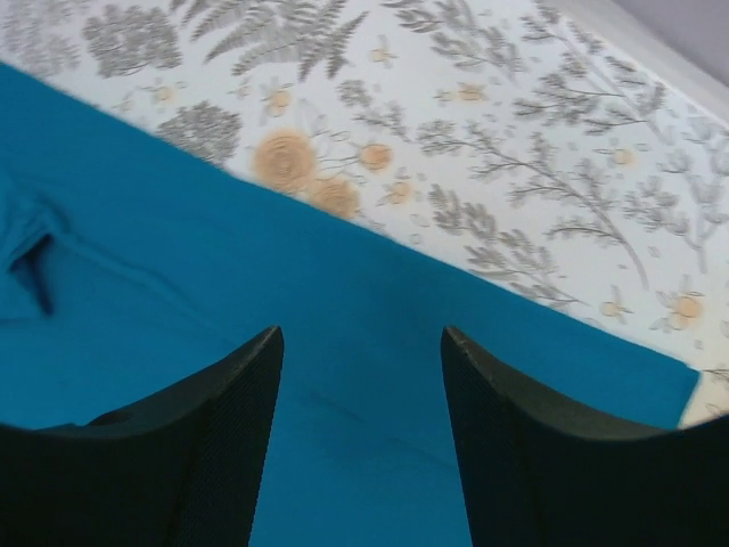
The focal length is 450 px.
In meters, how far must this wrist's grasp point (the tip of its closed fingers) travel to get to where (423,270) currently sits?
0.124

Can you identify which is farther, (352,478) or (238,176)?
(238,176)

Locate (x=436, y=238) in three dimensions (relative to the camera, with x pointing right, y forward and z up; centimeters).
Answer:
(4.3, 26.9, 2.4)

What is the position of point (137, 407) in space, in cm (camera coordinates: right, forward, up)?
(-4.3, 8.3, -2.4)

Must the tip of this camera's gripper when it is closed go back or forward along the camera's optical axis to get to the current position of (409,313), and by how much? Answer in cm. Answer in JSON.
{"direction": "forward", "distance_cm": 11.5}

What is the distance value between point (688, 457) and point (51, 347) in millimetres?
340

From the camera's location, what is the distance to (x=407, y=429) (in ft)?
0.852

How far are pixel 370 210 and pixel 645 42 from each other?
192mm

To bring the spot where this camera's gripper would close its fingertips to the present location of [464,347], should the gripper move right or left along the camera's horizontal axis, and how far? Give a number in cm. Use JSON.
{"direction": "right", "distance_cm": 2.9}

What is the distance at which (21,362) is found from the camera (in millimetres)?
289

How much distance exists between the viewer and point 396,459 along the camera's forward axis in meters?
0.260

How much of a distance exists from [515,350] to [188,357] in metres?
0.197

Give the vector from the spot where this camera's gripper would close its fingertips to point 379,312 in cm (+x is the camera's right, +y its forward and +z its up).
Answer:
(1.0, 11.6, -0.1)

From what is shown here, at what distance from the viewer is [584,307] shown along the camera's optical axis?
0.842 ft

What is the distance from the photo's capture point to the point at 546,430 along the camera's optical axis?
0.220ft

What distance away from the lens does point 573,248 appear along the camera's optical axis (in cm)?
26.0

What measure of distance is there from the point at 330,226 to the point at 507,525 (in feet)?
0.694

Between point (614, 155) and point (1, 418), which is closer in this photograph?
point (614, 155)

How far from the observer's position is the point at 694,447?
3.9cm

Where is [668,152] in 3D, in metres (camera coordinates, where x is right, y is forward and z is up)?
(0.177, 0.258, 0.074)

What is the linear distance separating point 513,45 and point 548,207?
4.09 inches

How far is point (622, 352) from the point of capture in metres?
0.249

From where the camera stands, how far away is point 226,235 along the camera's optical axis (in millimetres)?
278

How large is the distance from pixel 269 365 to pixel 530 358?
17.7 centimetres

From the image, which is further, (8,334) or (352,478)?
(8,334)
